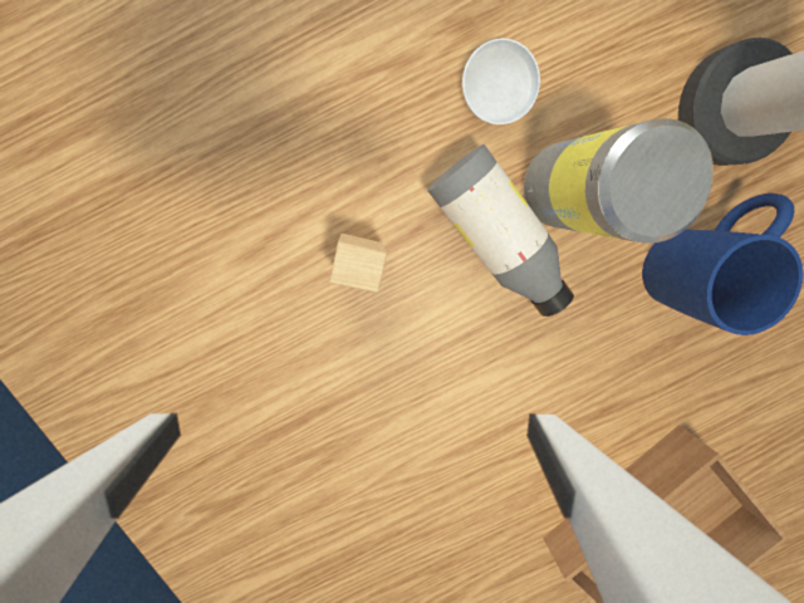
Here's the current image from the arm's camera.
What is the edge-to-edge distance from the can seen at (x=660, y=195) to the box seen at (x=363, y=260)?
about 118 millimeters
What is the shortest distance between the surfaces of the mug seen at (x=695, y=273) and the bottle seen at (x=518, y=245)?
about 73 millimeters
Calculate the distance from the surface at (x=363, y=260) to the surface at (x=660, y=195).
about 175 millimeters
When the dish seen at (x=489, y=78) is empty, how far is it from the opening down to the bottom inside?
about 10 millimeters
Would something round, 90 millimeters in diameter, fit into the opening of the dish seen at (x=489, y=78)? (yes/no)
no
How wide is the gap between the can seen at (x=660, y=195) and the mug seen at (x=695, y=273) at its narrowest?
about 62 millimeters
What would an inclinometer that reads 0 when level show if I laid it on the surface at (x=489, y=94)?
about 0°
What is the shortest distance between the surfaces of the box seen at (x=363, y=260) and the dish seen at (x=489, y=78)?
about 117 millimeters
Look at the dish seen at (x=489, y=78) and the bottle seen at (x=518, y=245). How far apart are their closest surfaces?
about 20 millimeters
